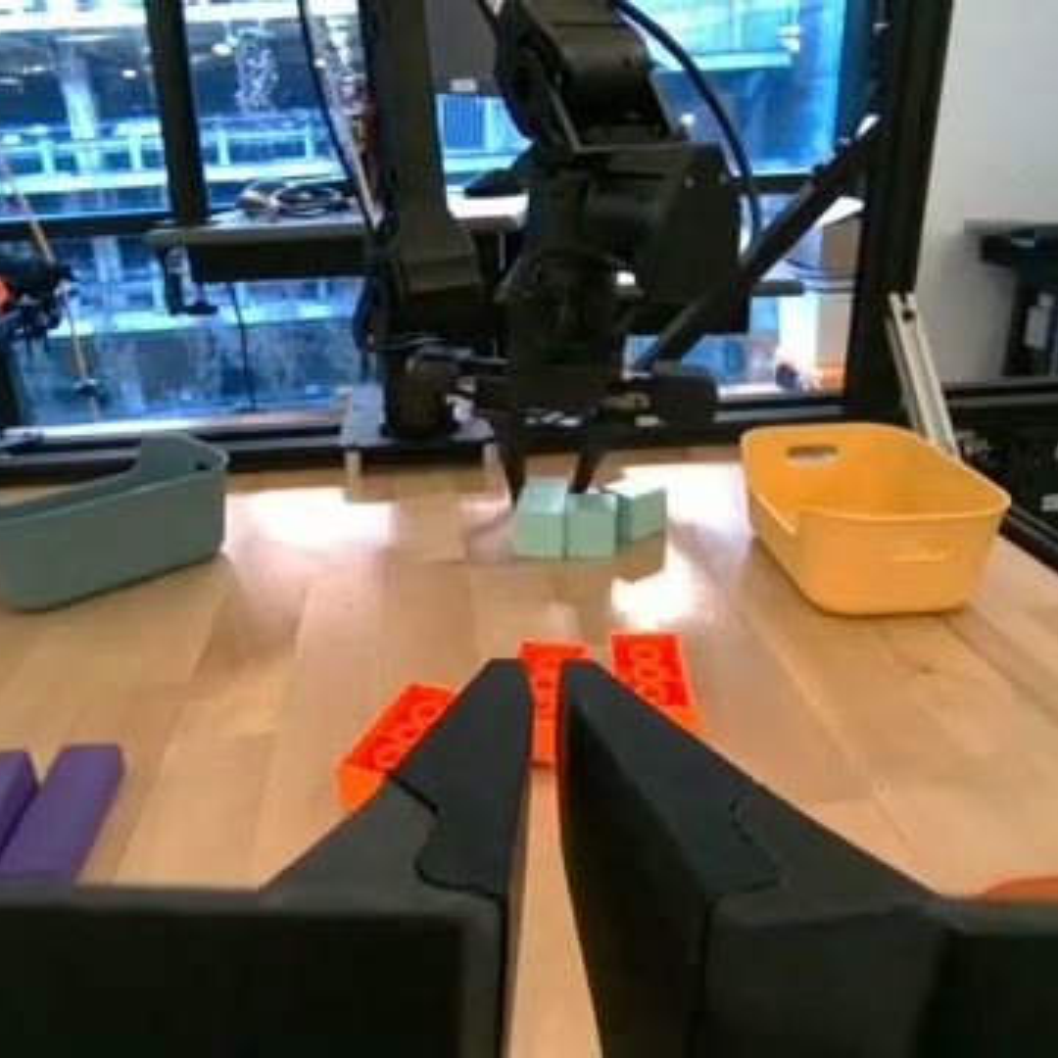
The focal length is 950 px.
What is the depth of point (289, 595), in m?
0.55
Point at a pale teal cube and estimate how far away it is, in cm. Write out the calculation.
Pixel: (542, 504)
Endpoints: (537, 557), (542, 481)
Size in the image = sqrt((542 - 537)**2 + (557 - 481)**2) = 76 px
Physical size ~ 4.8 cm
Depth = focal length * physical size / size in the image = 950 * 4.8 / 76 = 60.0 cm
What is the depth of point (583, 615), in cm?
51.2
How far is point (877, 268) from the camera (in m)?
0.72
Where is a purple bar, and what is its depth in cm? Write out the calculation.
Pixel: (51, 841)
Endpoints: (34, 801), (99, 834)
Size in the image = sqrt((99 - 34)**2 + (834 - 801)**2) = 73 px
Physical size ~ 2.8 cm
Depth = focal length * physical size / size in the image = 950 * 2.8 / 73 = 36.4 cm
